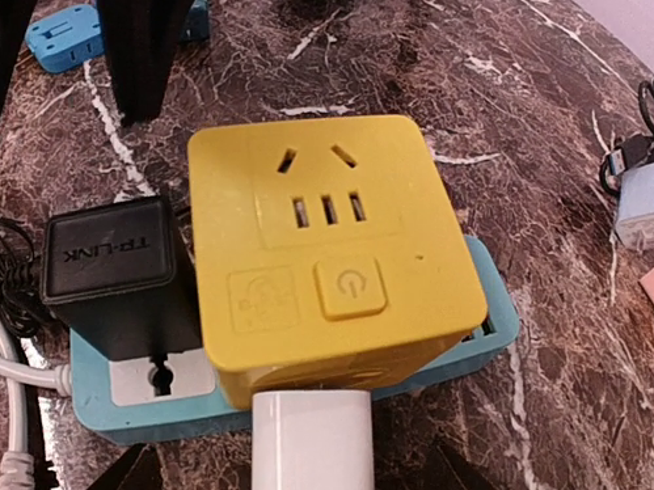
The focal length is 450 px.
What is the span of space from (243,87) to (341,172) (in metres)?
0.178

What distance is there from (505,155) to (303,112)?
0.121 m

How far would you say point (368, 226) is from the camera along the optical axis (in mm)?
96

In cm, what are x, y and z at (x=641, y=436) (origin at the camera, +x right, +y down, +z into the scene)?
(15.1, 9.0, 16.5)

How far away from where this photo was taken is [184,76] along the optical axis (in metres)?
0.255

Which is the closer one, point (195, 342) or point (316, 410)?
point (316, 410)

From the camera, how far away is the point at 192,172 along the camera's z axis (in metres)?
0.097

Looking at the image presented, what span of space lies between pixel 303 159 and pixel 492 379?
12.9 cm

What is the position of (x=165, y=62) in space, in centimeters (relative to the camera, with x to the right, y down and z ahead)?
(-4.2, -4.9, 10.8)

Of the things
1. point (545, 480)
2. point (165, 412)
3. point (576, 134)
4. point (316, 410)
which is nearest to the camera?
point (316, 410)

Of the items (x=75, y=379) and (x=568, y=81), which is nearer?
(x=75, y=379)

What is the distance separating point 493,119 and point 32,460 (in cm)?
30.0

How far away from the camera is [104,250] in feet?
0.320

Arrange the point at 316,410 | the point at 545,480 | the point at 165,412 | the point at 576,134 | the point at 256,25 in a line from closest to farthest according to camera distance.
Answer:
the point at 316,410 → the point at 165,412 → the point at 545,480 → the point at 576,134 → the point at 256,25

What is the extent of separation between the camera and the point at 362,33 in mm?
303

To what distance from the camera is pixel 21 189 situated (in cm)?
19.6

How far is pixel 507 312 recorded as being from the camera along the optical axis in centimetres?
15.7

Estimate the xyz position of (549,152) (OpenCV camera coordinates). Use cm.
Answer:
(14.2, -5.8, 25.8)

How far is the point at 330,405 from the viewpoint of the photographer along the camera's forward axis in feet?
0.302

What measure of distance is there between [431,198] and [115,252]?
2.96 inches

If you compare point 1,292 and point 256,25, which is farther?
point 256,25

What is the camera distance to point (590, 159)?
0.863 ft

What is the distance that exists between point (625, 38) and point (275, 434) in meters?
0.561
